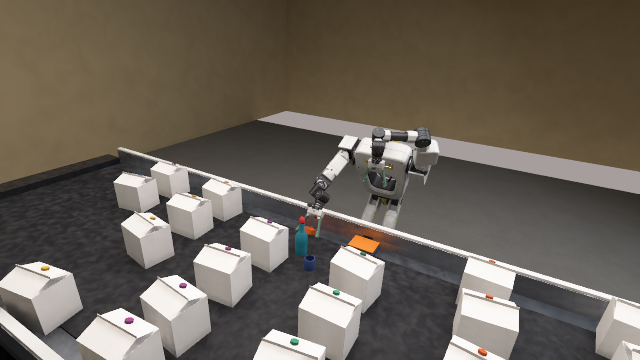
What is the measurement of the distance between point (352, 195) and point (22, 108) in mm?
4510

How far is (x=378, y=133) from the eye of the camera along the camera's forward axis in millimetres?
2056

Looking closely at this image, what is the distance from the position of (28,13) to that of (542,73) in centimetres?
830.1

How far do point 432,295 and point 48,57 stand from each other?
18.023 ft

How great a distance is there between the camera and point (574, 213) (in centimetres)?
467.4

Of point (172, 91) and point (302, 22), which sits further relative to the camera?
point (302, 22)

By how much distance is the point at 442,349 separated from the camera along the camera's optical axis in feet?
4.98

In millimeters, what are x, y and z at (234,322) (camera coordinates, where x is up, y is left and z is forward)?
(-676, 406, 1605)

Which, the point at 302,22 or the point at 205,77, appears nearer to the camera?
the point at 205,77

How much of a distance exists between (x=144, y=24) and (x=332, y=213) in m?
5.17

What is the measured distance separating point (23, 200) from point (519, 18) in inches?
310.94

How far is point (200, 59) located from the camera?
6.69m

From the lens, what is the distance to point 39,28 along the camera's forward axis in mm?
4357

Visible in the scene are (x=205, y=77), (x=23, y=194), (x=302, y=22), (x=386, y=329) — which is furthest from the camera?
(x=302, y=22)

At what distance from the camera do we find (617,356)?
1346 mm

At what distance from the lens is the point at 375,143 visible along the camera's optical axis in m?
2.03

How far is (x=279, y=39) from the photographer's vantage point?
872.2 centimetres

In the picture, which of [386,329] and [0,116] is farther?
[0,116]

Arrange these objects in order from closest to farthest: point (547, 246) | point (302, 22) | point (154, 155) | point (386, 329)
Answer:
point (386, 329), point (547, 246), point (154, 155), point (302, 22)

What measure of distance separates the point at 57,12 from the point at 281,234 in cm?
484.5

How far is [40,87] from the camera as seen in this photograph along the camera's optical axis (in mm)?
4511

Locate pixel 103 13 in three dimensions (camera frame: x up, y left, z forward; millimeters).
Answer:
(2447, 3182, 4972)

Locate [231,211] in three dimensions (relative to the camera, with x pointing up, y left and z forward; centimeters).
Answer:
(-22.9, 64.4, 246.1)
